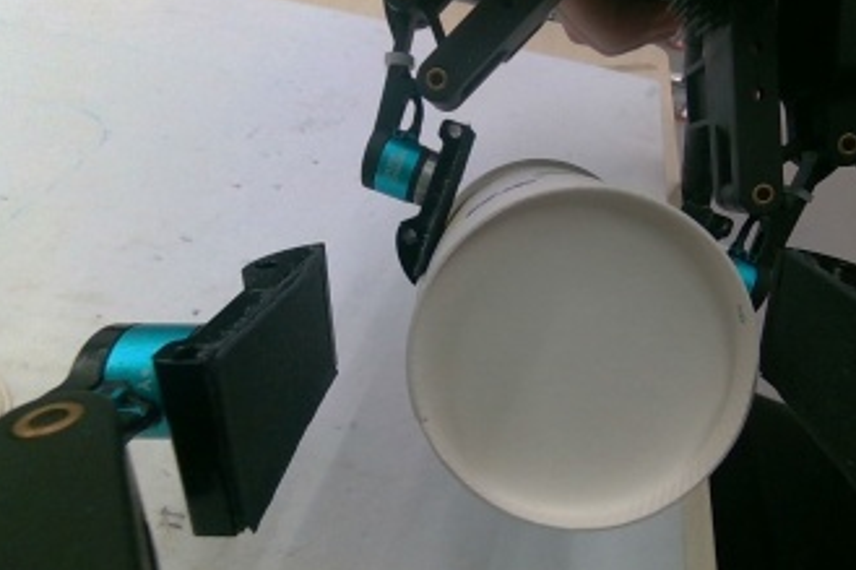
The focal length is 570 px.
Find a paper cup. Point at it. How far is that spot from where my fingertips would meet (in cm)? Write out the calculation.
Where the fingertips would meet: at (545, 307), depth ≈ 11.4 cm
Paper cup: at (584, 331), depth ≈ 7.8 cm
Forward = object depth - fingertip depth = 7.8 - 11.4 = -3.6 cm
Right of the fingertips ≈ 0.2 cm
Down from the fingertips ≈ 0.1 cm
Straight-line distance = sqrt(forward^2 + right^2 + down^2) = sqrt((-3.6)^2 + 0.2^2 + 0.1^2) = 3.6 cm
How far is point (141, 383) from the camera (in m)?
0.07
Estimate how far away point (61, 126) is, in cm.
30.0
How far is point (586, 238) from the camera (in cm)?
7.7
